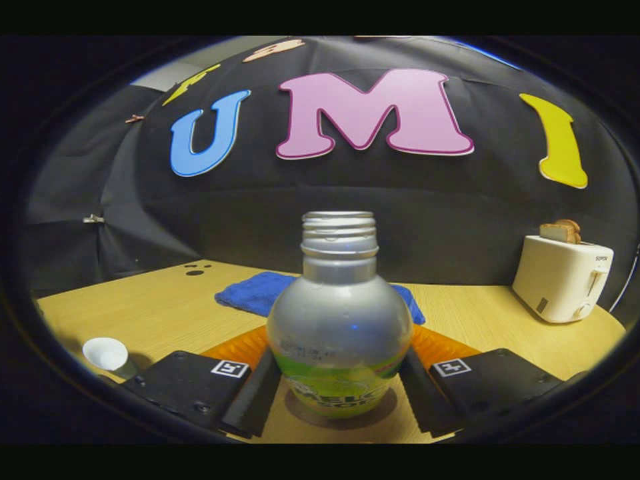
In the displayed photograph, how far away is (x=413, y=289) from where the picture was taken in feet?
1.351

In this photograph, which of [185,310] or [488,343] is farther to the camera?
[185,310]

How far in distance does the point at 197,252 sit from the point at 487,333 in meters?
0.780

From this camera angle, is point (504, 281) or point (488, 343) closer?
point (488, 343)

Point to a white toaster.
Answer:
[563,277]

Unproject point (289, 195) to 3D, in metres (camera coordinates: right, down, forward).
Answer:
(-0.068, -0.109, 0.451)

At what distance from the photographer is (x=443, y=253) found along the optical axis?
38.6 cm

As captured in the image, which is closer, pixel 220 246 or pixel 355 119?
pixel 355 119

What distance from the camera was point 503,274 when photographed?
1.128ft

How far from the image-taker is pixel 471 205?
0.328 metres

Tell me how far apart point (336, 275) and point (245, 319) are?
12.03 inches

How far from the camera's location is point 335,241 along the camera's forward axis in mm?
80

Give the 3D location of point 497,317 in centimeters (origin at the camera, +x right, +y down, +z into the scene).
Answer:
(30.1, 15.0, 24.6)

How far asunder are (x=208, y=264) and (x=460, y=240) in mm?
703

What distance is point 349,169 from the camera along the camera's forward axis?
15.28 inches

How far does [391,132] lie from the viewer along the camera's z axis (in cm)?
33.4

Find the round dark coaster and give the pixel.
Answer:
(318,419)

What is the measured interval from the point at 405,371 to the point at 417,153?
38.3 centimetres

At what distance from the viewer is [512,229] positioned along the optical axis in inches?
11.95
